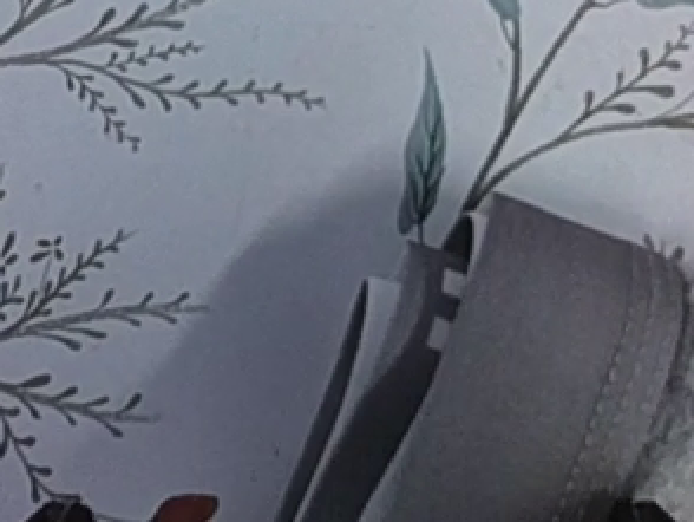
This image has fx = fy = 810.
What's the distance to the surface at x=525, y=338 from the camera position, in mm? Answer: It's 99mm away.
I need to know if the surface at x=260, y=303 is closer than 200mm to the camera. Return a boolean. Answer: true
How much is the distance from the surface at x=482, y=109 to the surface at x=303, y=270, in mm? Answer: About 39mm apart.
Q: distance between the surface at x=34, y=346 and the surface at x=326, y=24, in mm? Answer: roughly 72mm
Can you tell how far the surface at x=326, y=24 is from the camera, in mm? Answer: Roughly 128mm from the viewpoint.
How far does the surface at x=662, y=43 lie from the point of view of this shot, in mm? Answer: It's roughly 128mm from the lens.
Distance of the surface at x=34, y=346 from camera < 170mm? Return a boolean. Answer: true
